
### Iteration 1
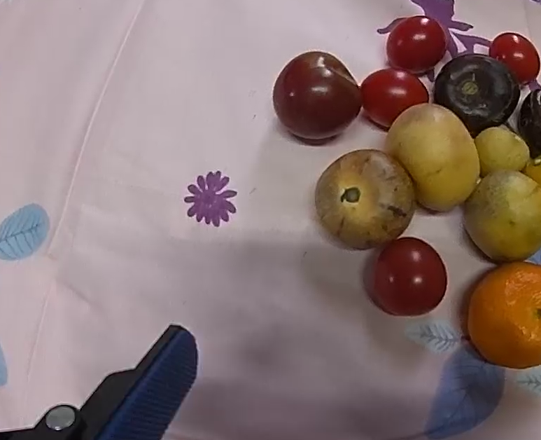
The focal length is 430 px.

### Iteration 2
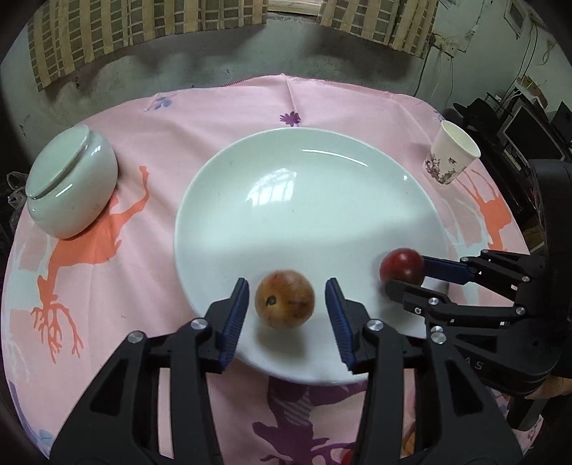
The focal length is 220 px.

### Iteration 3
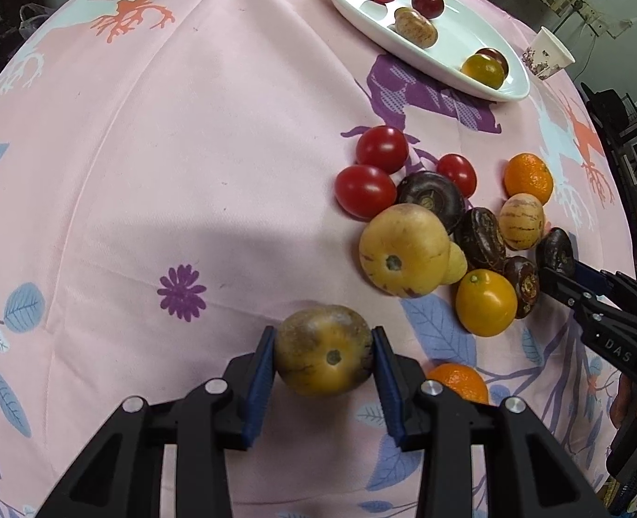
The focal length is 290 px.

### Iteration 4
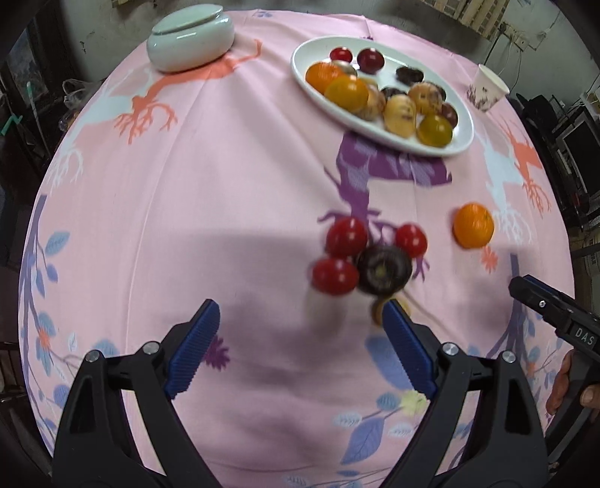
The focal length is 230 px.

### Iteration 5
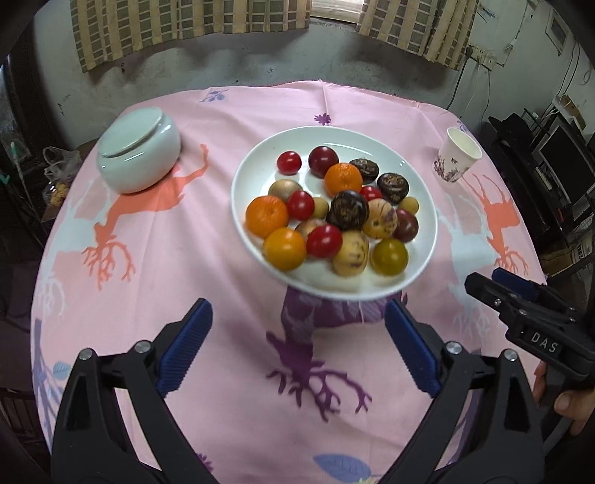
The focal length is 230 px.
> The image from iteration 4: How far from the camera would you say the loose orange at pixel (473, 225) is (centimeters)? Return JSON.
{"answer_cm": 17.2}
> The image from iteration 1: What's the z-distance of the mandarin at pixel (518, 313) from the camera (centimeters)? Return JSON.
{"answer_cm": 13.9}
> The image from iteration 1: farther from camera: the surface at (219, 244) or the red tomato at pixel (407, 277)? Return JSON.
{"answer": "surface at (219, 244)"}
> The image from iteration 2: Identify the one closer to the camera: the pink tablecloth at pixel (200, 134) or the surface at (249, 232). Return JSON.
{"answer": "surface at (249, 232)"}
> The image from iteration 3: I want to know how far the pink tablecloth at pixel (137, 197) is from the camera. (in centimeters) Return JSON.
{"answer_cm": 13.0}
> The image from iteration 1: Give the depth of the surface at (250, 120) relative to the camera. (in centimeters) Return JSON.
{"answer_cm": 21.2}
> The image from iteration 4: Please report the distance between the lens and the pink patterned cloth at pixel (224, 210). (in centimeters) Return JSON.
{"answer_cm": 18.1}
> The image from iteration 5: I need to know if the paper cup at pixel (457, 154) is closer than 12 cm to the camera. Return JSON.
{"answer": false}
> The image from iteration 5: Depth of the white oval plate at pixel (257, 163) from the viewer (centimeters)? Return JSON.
{"answer_cm": 28.0}
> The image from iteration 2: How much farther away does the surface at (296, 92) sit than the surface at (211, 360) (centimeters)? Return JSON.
{"answer_cm": 26.4}
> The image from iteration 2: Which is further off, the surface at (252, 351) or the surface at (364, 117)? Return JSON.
{"answer": "surface at (364, 117)"}
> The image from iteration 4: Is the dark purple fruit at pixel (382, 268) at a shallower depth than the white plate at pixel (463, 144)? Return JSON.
{"answer": true}
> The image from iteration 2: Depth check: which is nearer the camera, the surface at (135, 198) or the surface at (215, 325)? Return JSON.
{"answer": "surface at (215, 325)"}
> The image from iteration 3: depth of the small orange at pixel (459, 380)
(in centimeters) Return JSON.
{"answer_cm": 12.1}
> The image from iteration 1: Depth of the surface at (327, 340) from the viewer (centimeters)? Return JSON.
{"answer_cm": 17.4}
